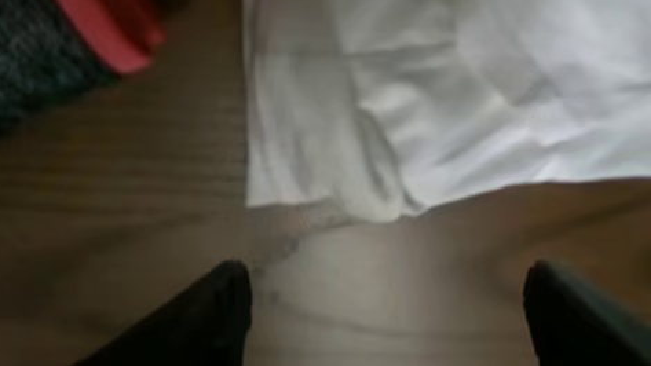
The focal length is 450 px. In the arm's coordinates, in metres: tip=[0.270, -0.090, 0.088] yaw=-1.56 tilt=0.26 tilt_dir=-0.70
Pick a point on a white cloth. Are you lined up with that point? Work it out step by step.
White cloth: at (522, 29)
Going straight down, the gripper lands at: (346, 142)
Offset right in the picture: about 0.075 m
Offset up in the picture: about 0.047 m
Picture right, in the arm's axes = (cos(yaw), sin(yaw)) = (cos(-1.56), sin(-1.56)) = (0.011, -1.000)
Picture up, in the arm's axes = (-sin(yaw), cos(yaw)) = (1.000, 0.011)
Move = offset right * picture right + offset up * picture up = 0.075 * (0.011, -1.000) + 0.047 * (1.000, 0.011) = (0.048, -0.074) m
Target = tip + move = (0.270, -0.090) + (0.048, -0.074) = (0.318, -0.164) m
Length of the move = sqrt(0.048^2 + (-0.074)^2) = 0.088 m
Lined up (within 0.02 m)? 0.088 >= 0.02, so no
